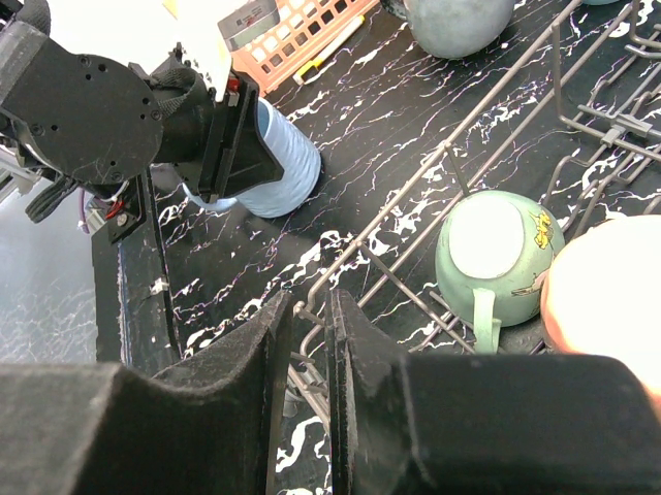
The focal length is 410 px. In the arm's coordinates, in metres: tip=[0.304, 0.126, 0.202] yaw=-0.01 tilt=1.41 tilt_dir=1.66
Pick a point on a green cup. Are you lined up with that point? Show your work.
Green cup: at (501, 239)
Going straight down, the gripper lands at: (439, 382)
Offset right in the image ≈ 0.066 m
Offset up in the image ≈ 0.059 m
Image right, in the arm's axes = (cos(yaw), sin(yaw)) = (cos(-0.01), sin(-0.01)) = (1.000, -0.010)
Image up, in the arm's axes = (-sin(yaw), cos(yaw)) = (0.010, 1.000)
Move = offset right × image right + offset up × image up = 0.066 × (1.000, -0.010) + 0.059 × (0.010, 1.000) = (0.067, 0.058) m
Target = tip + move = (0.304, 0.126) + (0.067, 0.058) = (0.371, 0.184) m
Distance to move = √(0.067² + 0.058²) = 0.089 m
Lined up (within 0.02 m)? 0.089 ≥ 0.02, so no
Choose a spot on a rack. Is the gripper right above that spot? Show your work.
Rack: at (625, 126)
Going straight down, the gripper lands at: (439, 382)
Offset right in the image ≈ 0.163 m
Offset up in the image ≈ 0.159 m
Image right, in the arm's axes = (cos(yaw), sin(yaw)) = (cos(-0.01), sin(-0.01)) = (1.000, -0.010)
Image up, in the arm's axes = (-sin(yaw), cos(yaw)) = (0.010, 1.000)
Move = offset right × image right + offset up × image up = 0.163 × (1.000, -0.010) + 0.159 × (0.010, 1.000) = (0.165, 0.157) m
Target = tip + move = (0.304, 0.126) + (0.165, 0.157) = (0.469, 0.283) m
Distance to move = √(0.165² + 0.157²) = 0.228 m
Lined up (within 0.02 m)? 0.228 ≥ 0.02, so no
